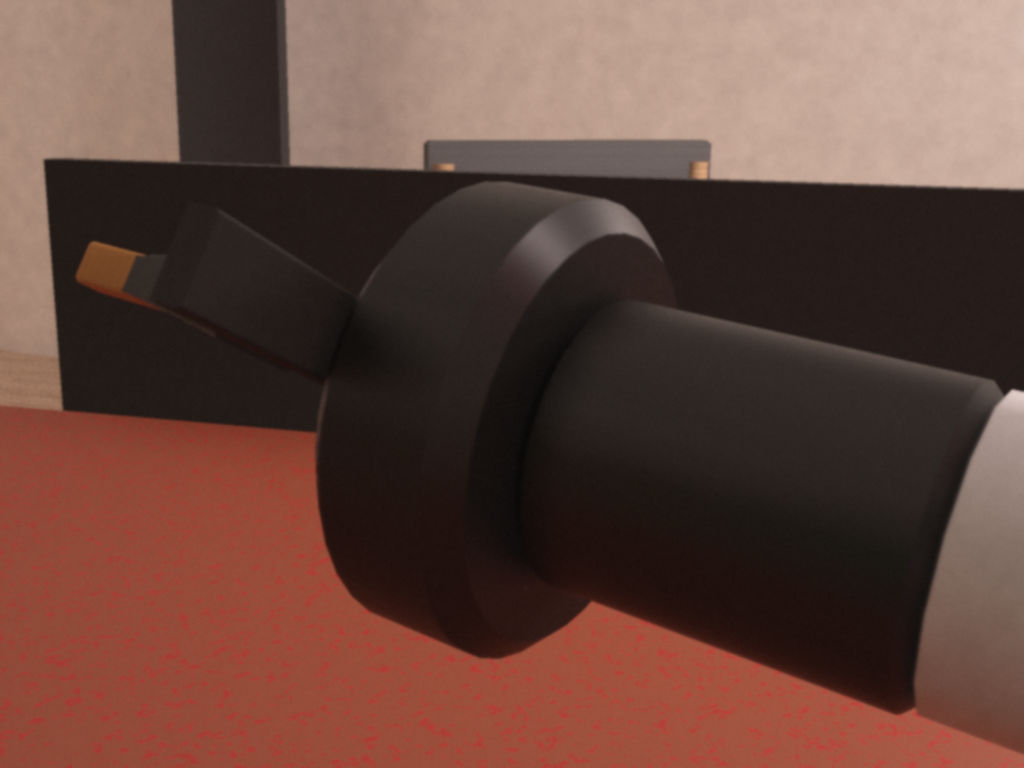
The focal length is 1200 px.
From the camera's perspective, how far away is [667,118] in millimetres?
3101

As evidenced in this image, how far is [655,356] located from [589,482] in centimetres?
2.0

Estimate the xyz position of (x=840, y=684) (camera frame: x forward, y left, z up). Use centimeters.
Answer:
(16.0, -4.4, -4.0)

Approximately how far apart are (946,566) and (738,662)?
39.1cm

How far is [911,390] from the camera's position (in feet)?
0.515

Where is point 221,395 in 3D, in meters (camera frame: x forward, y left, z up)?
(0.994, 0.241, -0.010)

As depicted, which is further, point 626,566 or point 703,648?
point 703,648

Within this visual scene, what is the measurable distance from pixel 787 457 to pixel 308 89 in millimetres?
3515

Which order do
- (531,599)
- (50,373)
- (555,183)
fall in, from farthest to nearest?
(50,373) > (555,183) > (531,599)

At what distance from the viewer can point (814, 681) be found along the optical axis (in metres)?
0.164

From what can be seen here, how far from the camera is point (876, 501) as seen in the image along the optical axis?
0.487 feet

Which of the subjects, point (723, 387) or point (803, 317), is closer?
point (723, 387)

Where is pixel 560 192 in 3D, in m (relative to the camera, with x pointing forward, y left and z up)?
(0.193, -0.008, 0.031)

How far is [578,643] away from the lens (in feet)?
1.757

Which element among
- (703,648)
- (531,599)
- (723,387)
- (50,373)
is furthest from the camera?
(50,373)

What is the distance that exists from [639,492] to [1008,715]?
0.053 metres

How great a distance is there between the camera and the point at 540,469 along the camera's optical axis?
0.172 meters

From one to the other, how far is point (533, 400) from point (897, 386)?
5.2 centimetres

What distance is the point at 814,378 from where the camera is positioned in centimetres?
16.2

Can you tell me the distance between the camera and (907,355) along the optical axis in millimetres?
852

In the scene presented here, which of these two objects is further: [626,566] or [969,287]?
[969,287]

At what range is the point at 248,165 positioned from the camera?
0.943 metres

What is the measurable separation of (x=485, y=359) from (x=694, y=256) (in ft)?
2.379
